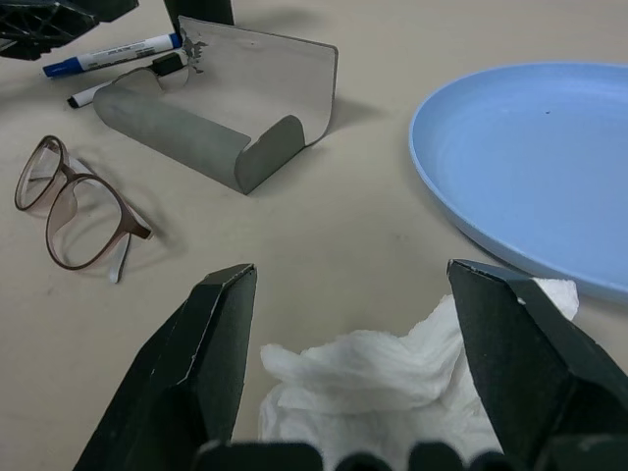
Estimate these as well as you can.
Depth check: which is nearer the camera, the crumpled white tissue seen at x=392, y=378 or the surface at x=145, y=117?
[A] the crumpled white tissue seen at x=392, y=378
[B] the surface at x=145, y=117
[A] the crumpled white tissue seen at x=392, y=378
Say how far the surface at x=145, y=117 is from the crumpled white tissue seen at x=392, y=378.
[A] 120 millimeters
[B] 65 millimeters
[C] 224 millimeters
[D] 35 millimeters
[C] 224 millimeters
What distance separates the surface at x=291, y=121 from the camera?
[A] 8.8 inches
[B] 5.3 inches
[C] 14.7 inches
[A] 8.8 inches
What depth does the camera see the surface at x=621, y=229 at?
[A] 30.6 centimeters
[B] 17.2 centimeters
[B] 17.2 centimeters
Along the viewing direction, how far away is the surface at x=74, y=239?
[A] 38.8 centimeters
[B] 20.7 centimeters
[B] 20.7 centimeters
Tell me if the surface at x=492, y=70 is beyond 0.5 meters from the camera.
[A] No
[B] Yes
[A] No
